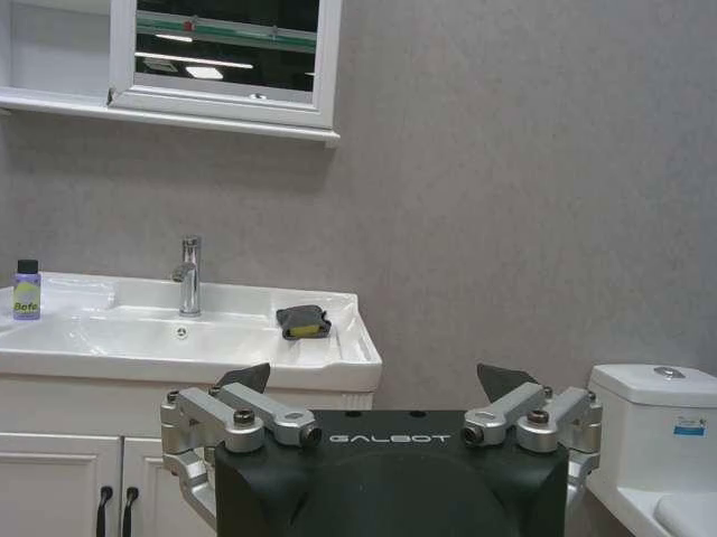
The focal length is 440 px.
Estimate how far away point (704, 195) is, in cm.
119.9
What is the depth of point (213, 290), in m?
1.08
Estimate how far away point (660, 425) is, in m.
1.07
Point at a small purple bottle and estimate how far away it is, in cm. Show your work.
Position in the image: (28, 291)
Edges: (26, 260), (26, 319)
Apparent size = 319 − 260 = 59 px
Actual size ≈ 11.9 cm
Depth = focal length × actual size / apparent size = 440 × 11.9 / 59 = 88.7 cm
